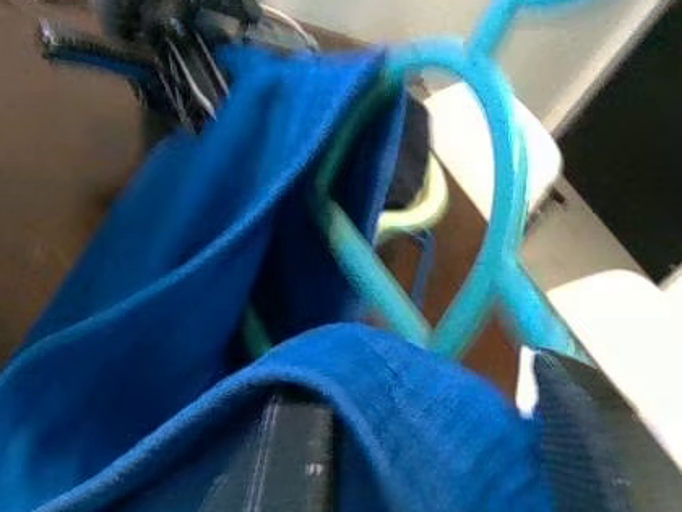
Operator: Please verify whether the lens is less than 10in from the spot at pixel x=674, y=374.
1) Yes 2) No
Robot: 2
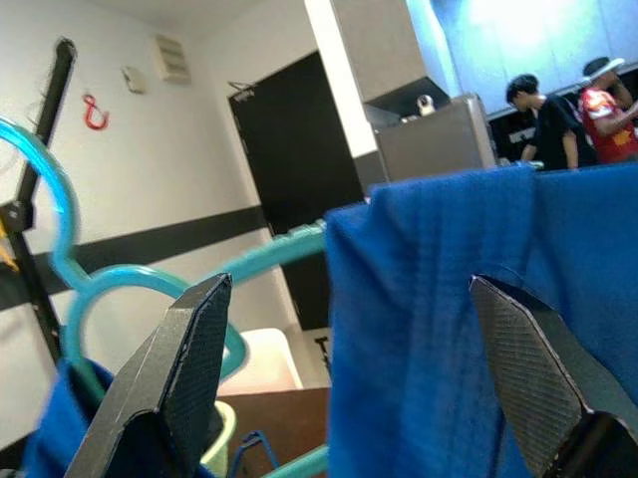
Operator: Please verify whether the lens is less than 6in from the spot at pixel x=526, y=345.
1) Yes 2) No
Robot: 1
